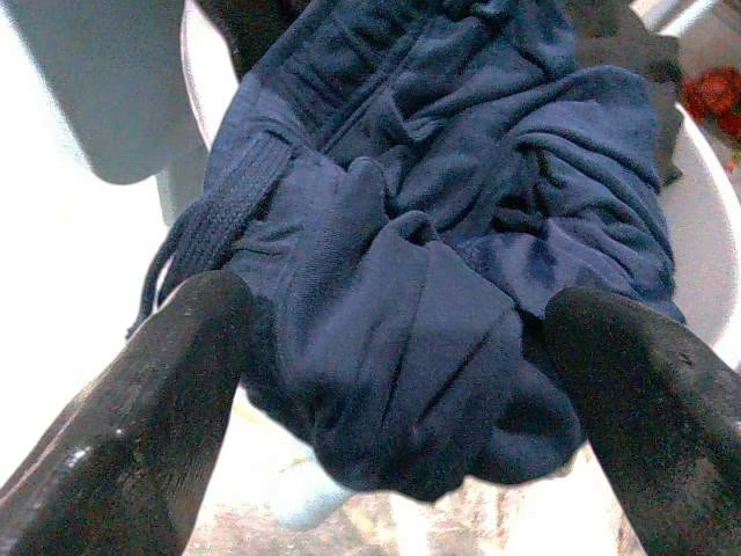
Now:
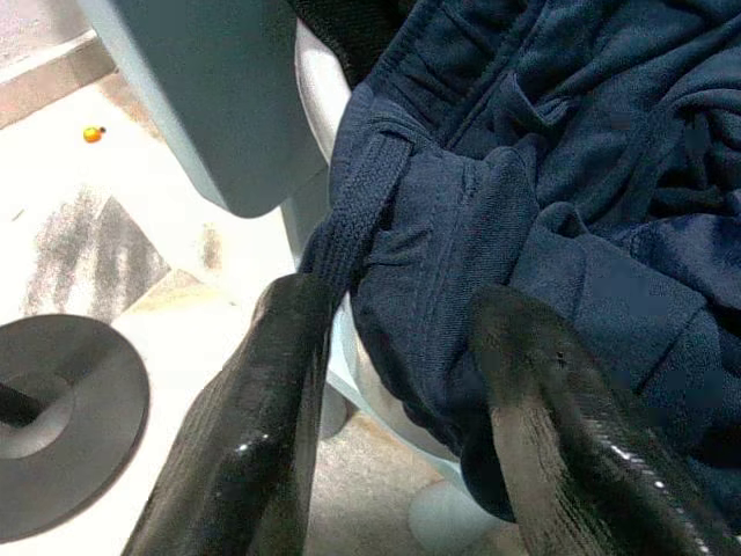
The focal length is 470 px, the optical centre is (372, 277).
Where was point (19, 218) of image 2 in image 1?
out of view
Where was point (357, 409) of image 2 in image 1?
hidden
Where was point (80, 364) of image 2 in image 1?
out of view
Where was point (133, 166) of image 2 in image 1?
out of view
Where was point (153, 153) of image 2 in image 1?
out of view
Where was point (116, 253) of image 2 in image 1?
out of view
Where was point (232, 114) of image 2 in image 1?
[103, 69]
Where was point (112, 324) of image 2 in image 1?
out of view
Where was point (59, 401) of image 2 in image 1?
out of view
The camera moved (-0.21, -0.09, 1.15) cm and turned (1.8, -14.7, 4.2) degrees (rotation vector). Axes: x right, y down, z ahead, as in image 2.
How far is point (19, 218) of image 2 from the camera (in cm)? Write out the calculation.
In image 1: out of view, so can't triangulate
Estimated depth ≈ 80.4 cm
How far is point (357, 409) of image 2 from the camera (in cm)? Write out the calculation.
In image 1: hidden, so can't triangulate
Estimated depth ≈ 68.3 cm
